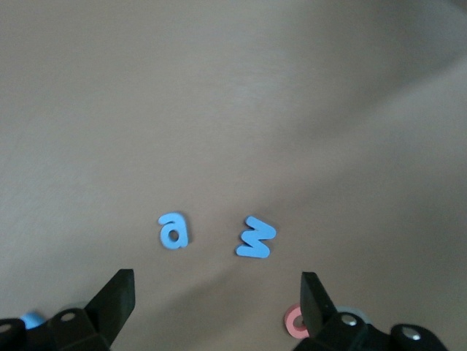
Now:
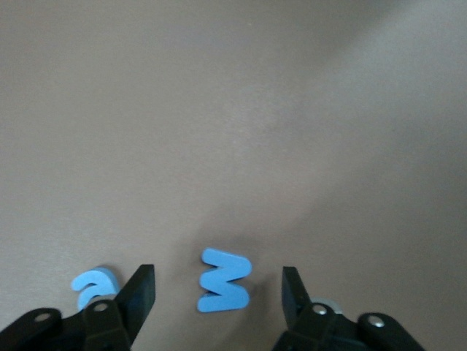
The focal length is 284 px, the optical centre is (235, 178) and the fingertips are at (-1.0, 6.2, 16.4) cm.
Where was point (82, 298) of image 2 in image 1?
[164, 230]
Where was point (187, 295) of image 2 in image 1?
[230, 242]
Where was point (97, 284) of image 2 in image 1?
[175, 222]
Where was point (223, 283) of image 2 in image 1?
[255, 240]
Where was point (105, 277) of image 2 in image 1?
[181, 219]
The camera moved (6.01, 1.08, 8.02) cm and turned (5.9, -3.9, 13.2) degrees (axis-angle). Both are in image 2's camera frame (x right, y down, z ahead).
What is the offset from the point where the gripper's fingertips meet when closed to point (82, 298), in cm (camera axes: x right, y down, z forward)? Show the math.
In image 1: (164, 230)
Lens distortion: small
Without the rotation = (164, 230) rotated by (-5.9, 3.9, -13.2) degrees = (200, 273)
Shift in x = 200 − 82 = 118 px
Pixels from centre = 200 − 235 = -35 px
Depth = (focal length × move right − pixels from centre × move ahead) ÷ shift = (284 × 6.01 − (-35) × 8.02) ÷ 118 = (1706.84 − (-280.7)) ÷ 118 = 1987.54 ÷ 118 = 16.8 cm
Right of the camera = (x − centre x) × depth ÷ focal length = (82 − 235) × 16.8 ÷ 284 = -9.1 cm
Down from the camera = (y − centre y) × depth ÷ focal length = (298 − 178) × 16.8 ÷ 284 = 7.1 cm
Offset = (right, down, depth) − fingertips = (-9.1, 7.1, 16.8) − (-1.0, 6.2, 16.4) = (-8.1, 0.9, 0.4) cm
Between the fingers? no
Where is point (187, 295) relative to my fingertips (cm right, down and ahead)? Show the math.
In image 1: (230, 242)
Lens distortion: small
Without the rotation = (230, 242) rotated by (-5.9, 3.9, -13.2) degrees = (268, 271)
Shift in x = 268 − 187 = 81 px
Pixels from centre = 268 − 235 = 33 px
Depth = (focal length × move right − pixels from centre × move ahead) ÷ shift = (284 × 6.01 − 33 × 8.02) ÷ 81 = (1706.84 − 264.66) ÷ 81 = 1442.18 ÷ 81 = 17.8 cm
Right of the camera = (x − centre x) × depth ÷ focal length = (187 − 235) × 17.8 ÷ 284 = -3.0 cm
Down from the camera = (y − centre y) × depth ÷ focal length = (295 − 178) × 17.8 ÷ 284 = 7.3 cm
Offset = (right, down, depth) − fingertips = (-3.0, 7.3, 17.8) − (-1.0, 6.2, 16.4) = (-2.0, 1.1, 1.4) cm
Between the fingers? maybe
